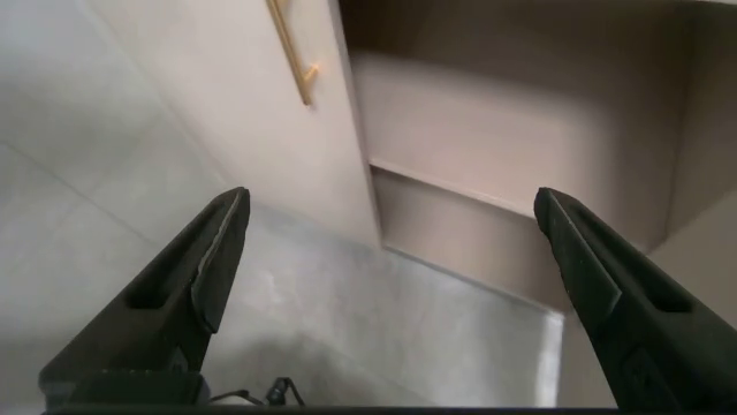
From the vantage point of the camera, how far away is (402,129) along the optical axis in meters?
0.592

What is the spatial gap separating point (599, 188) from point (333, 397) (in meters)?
0.646

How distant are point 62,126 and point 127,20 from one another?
0.696ft

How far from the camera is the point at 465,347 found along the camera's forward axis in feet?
2.650

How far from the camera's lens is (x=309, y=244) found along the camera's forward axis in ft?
3.186

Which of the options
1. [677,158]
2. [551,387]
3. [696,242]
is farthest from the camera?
[551,387]

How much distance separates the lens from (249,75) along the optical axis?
0.475 metres

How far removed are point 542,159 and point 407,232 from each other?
333 mm

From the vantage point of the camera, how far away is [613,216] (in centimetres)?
48.7

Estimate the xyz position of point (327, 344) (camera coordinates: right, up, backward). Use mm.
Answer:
(-89, -312, -848)

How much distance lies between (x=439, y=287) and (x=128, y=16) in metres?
0.756

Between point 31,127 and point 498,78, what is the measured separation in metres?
0.714

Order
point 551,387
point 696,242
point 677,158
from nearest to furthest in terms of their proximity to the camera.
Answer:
1. point 696,242
2. point 677,158
3. point 551,387

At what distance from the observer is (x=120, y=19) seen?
1.641 ft

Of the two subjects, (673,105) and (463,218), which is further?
(463,218)

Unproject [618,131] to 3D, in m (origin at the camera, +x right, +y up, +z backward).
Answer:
(0.369, 0.109, -0.545)

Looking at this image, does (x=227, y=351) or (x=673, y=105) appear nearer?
(x=673, y=105)

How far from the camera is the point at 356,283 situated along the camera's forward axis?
0.909 metres

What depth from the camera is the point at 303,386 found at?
0.815 meters

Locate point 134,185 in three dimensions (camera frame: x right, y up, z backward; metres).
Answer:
(-0.453, 0.041, -0.725)

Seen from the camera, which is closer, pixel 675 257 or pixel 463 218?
pixel 675 257

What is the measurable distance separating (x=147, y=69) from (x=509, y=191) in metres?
0.586

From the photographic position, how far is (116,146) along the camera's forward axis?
2.178 feet
